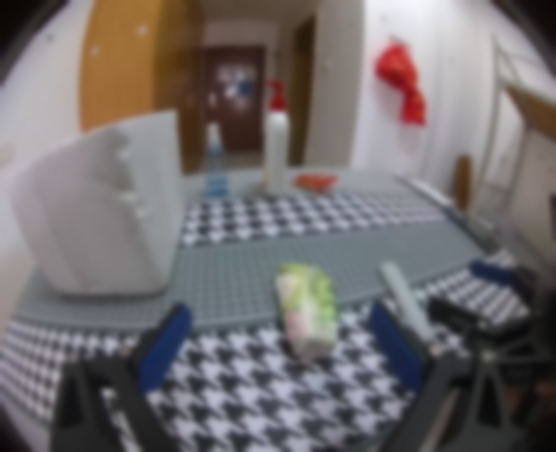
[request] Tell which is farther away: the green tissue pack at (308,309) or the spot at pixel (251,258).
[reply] the spot at pixel (251,258)
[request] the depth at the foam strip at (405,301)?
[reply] 18.2 cm
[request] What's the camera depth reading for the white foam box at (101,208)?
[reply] 11.9 cm
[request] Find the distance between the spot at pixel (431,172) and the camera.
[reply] 152.8 cm
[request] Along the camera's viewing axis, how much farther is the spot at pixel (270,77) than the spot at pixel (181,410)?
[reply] 274.7 cm
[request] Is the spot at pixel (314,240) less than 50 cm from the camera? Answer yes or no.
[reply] yes
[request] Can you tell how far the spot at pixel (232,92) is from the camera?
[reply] 288.0 cm
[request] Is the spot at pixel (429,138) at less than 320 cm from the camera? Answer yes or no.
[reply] yes
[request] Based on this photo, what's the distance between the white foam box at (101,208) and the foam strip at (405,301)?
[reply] 28.1 cm
